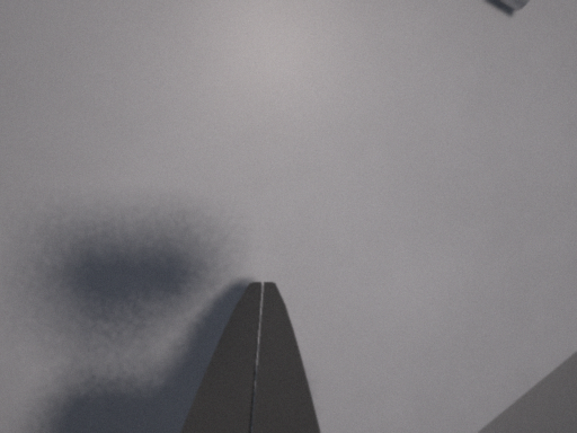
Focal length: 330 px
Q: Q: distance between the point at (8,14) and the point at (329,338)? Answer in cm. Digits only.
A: 19.0
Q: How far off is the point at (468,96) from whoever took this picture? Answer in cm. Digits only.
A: 16.2
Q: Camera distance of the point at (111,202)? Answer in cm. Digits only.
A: 13.5
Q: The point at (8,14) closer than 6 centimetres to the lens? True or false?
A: False
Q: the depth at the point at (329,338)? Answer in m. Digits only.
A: 0.172
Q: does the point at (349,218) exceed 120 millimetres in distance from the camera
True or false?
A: True
